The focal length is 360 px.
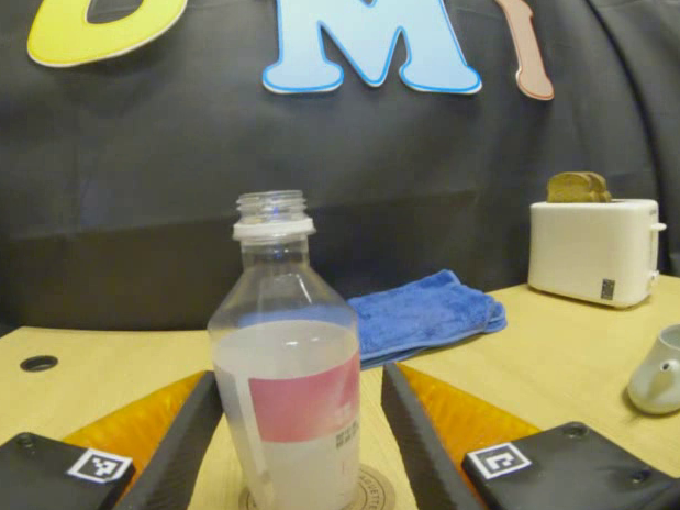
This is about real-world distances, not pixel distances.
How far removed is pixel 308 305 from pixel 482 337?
38.9 centimetres

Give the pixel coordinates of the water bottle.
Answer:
(288, 369)

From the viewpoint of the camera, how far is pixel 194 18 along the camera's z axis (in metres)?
0.395

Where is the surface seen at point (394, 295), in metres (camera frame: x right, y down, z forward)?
(0.085, 0.071, 0.534)

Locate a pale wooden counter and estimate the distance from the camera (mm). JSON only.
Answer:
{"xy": [555, 358], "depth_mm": 352}

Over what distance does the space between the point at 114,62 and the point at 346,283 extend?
21.43 inches

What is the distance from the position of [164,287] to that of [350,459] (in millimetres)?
434

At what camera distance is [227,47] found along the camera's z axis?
418 mm

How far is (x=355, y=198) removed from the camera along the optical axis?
512 millimetres

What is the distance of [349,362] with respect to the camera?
135 millimetres

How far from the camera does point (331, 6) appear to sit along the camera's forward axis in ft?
1.424

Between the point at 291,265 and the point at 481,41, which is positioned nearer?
the point at 291,265

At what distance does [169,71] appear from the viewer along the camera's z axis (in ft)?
1.340

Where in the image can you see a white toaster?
[595,251]

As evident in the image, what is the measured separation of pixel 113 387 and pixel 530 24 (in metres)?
1.045

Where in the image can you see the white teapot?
(670,366)

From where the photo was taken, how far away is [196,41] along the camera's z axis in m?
0.405

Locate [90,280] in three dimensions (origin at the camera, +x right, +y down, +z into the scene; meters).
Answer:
(-0.391, 0.057, 0.455)

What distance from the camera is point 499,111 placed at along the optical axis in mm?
538

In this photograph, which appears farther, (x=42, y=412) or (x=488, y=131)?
(x=488, y=131)

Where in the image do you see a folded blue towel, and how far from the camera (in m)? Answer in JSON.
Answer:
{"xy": [425, 314], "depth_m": 0.468}

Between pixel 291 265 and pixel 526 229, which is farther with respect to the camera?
pixel 526 229
